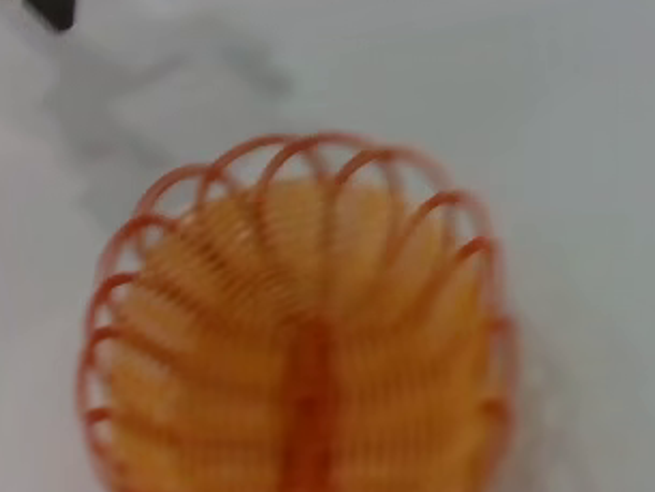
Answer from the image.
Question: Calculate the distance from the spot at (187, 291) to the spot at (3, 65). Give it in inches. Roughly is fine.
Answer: About 9 inches, straight-line.

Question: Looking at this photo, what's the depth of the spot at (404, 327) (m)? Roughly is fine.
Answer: Close to 0.42 meters.

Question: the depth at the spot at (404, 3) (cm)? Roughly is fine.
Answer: The spot at (404, 3) sits about 62 centimeters away.

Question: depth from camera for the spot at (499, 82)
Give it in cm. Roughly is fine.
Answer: Approximately 56 centimeters.

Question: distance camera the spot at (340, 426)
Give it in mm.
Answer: The depth is 399 millimeters.

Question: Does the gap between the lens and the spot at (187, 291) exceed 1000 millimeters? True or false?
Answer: False.

